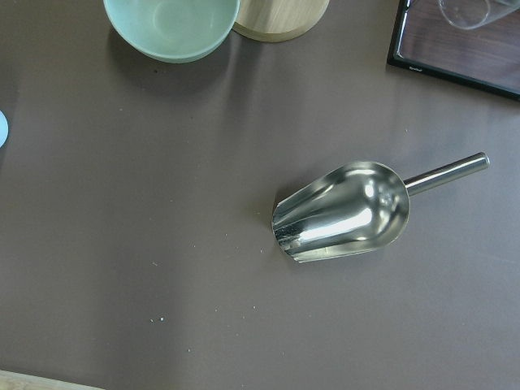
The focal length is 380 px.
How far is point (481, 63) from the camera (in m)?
0.462
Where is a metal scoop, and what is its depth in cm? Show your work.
Location: (353, 210)
Opposite edges: (363, 161), (399, 233)
Apparent size = √((399 - 363)² + (233 - 161)²) = 80 px
Actual size ≈ 8.8 cm
Depth = focal length × actual size / apparent size = 380 × 8.8 / 80 = 41.8 cm
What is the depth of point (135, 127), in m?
0.419
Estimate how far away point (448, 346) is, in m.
0.444
